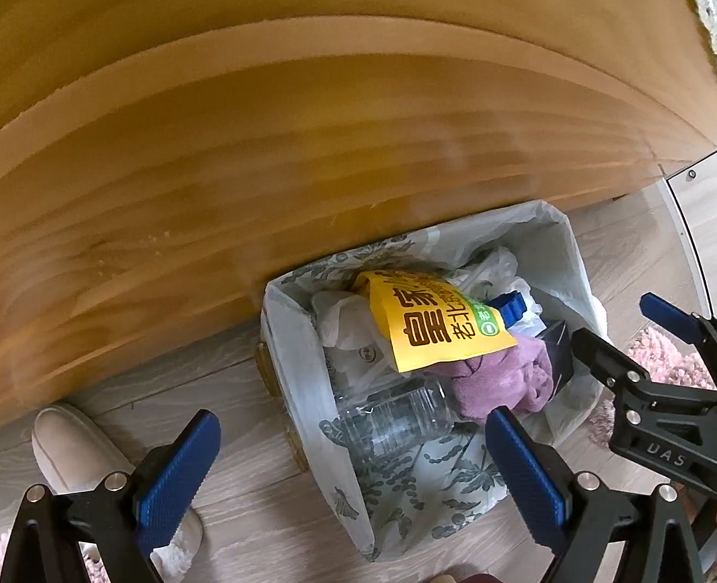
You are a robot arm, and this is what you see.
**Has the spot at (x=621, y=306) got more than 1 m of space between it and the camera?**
No.

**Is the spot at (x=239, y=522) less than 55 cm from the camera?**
Yes.

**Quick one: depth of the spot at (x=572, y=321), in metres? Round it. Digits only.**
0.27

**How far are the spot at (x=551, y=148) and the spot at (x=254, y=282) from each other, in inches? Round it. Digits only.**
7

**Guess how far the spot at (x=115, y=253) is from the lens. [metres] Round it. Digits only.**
0.07

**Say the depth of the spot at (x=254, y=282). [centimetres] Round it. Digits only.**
17

